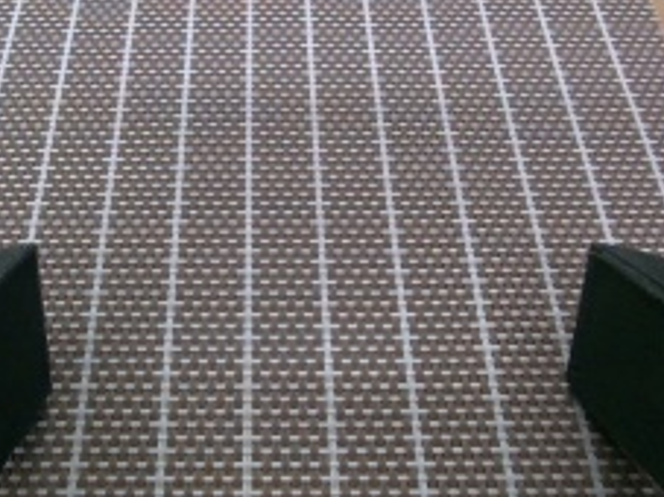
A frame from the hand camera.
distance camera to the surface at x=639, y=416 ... 80 mm
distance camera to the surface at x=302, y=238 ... 113 mm
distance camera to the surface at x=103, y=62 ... 127 mm
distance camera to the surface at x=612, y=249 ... 88 mm
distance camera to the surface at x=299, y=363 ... 102 mm
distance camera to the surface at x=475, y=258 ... 115 mm
